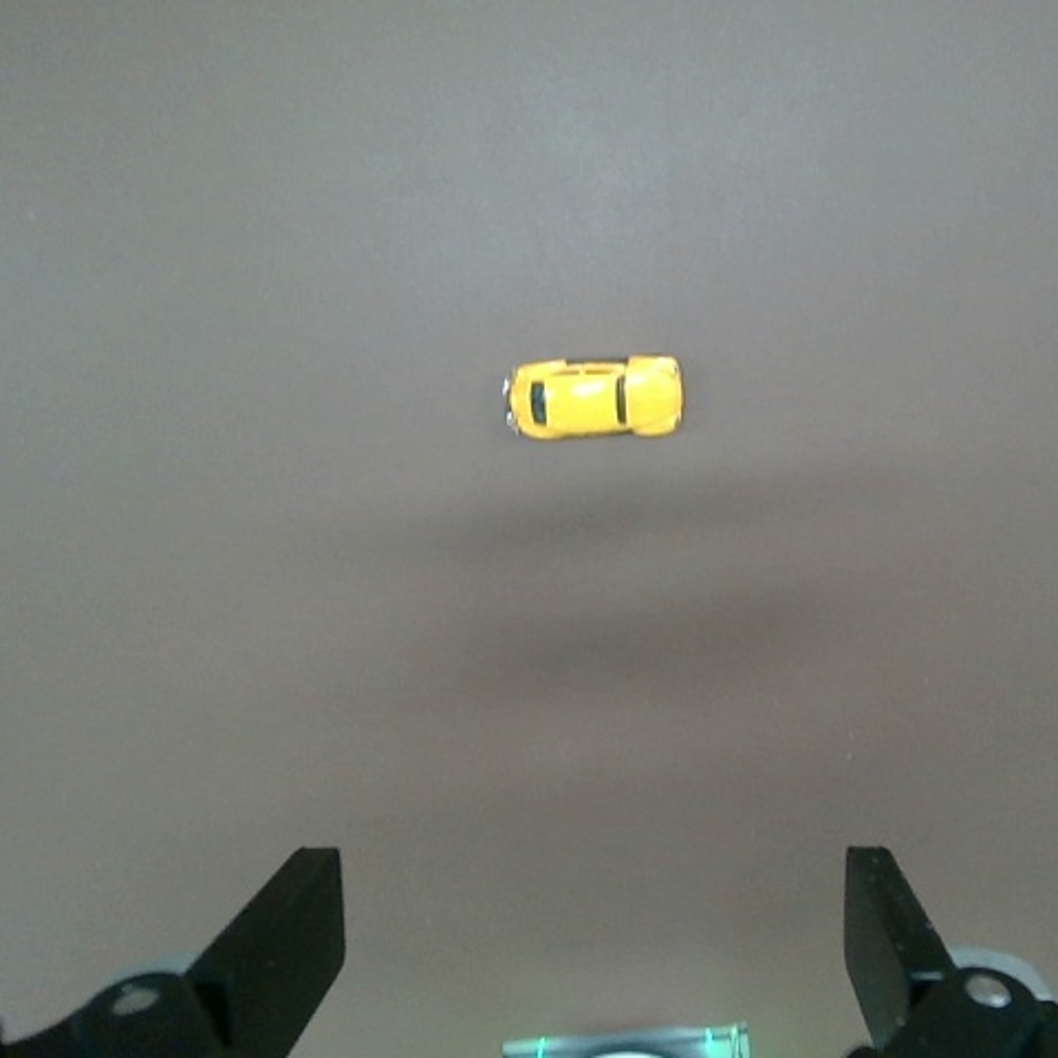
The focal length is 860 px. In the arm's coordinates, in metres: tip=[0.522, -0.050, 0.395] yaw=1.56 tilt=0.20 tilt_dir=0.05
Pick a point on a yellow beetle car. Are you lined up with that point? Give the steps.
Yellow beetle car: at (558, 397)
Spot straight below the gripper: (624, 460)
Error right in the picture ≈ -0.036 m
Error up in the picture ≈ 0.044 m
Picture right, in the arm's axes = (cos(yaw), sin(yaw)) = (cos(1.56), sin(1.56)) = (0.011, 1.000)
Picture up, in the arm's axes = (-sin(yaw), cos(yaw)) = (-1.000, 0.011)
Move = error right · picture right + error up · picture up = -0.036 · (0.011, 1.000) + 0.044 · (-1.000, 0.011) = (-0.044, -0.036) m
New position = tip + move = (0.522, -0.050) + (-0.044, -0.036) = (0.478, -0.086) m
Distance to move = √((-0.044)² + (-0.036)²) = 0.057 m
Lined up (within 0.02 m)? 0.057 ≥ 0.02, so no
